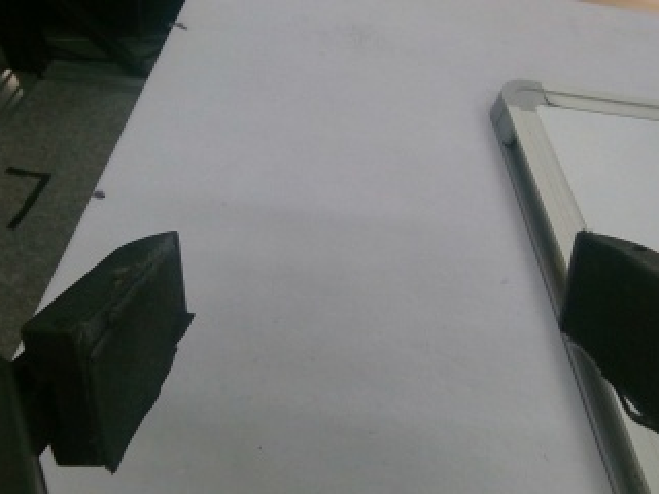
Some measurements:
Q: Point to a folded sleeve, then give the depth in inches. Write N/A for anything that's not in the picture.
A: N/A
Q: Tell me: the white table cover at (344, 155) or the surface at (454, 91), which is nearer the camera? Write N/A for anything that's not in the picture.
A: The white table cover at (344, 155) is closest.
